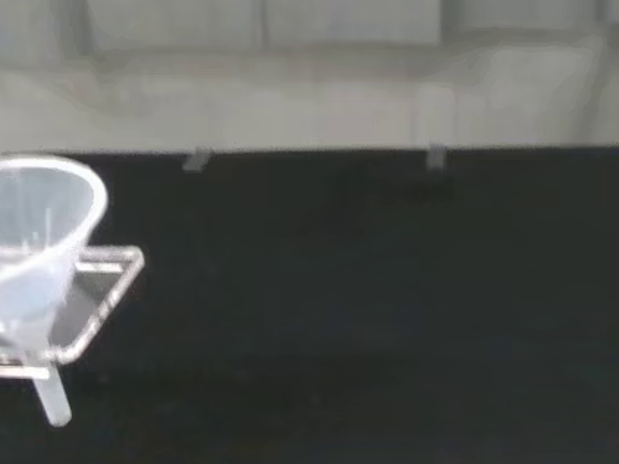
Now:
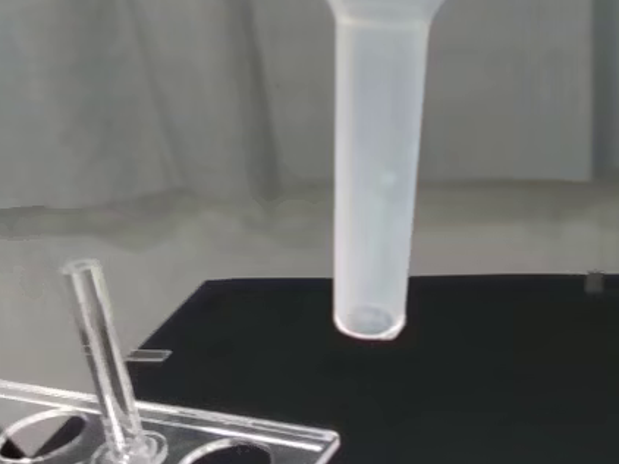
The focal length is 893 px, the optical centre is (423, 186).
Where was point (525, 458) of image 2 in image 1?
[351, 337]
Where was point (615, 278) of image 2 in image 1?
[458, 152]
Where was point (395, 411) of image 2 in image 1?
[213, 293]
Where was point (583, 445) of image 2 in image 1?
[412, 321]
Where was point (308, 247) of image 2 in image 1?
[136, 119]
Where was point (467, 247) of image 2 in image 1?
[310, 118]
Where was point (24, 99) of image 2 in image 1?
out of view
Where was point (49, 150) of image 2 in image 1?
out of view
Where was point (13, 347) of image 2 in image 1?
out of view
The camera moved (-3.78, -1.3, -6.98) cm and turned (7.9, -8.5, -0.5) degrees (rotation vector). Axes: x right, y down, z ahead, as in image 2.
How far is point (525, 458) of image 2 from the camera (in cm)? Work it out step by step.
Match in image 1: (351, 337)
Lens distortion: small
Without the rotation = (351, 337) rotated by (-7.9, 8.5, 0.5) degrees = (482, 467)
Shift in x = 482 - 525 = -43 px
Pixels from centre = 482 - 423 = 59 px
Depth = (focal length * move right - pixels from centre * move ahead) / shift = (893 * (-3.78) - 59 * (-6.98)) / (-43) = (-3375.54 - (-411.82)) / (-43) = -2963.72 / (-43) = 68.9 cm
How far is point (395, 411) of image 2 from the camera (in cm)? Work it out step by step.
Match in image 1: (213, 293)
Lens distortion: small
Without the rotation = (213, 293) rotated by (-7.9, 8.5, 0.5) degrees = (344, 416)
Shift in x = 344 - 395 = -51 px
Pixels from centre = 344 - 423 = -79 px
Depth = (focal length * move right - pixels from centre * move ahead) / shift = (893 * (-3.78) - (-79) * (-6.98)) / (-51) = (-3375.54 - 551.42) / (-51) = -3926.96 / (-51) = 77.0 cm
